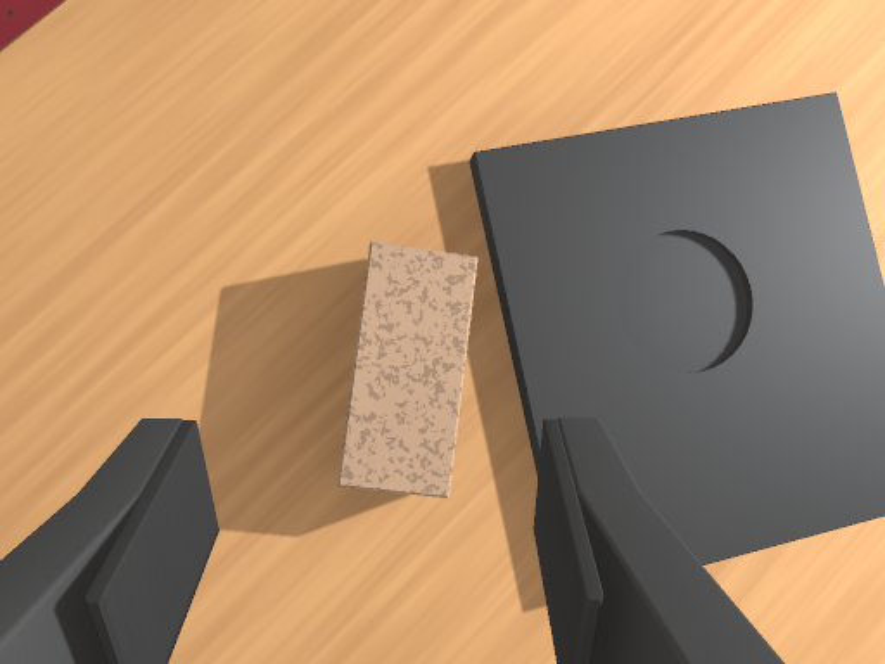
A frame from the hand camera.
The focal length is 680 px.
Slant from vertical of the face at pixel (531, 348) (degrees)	90°
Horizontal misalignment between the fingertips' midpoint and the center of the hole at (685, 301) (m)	0.119 metres
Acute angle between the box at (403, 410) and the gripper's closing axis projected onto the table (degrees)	83°
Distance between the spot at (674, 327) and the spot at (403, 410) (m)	0.103 metres
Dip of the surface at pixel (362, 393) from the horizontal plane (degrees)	1°
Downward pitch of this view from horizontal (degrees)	81°
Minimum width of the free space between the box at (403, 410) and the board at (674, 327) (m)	0.010 metres
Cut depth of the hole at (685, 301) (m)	0.003 metres
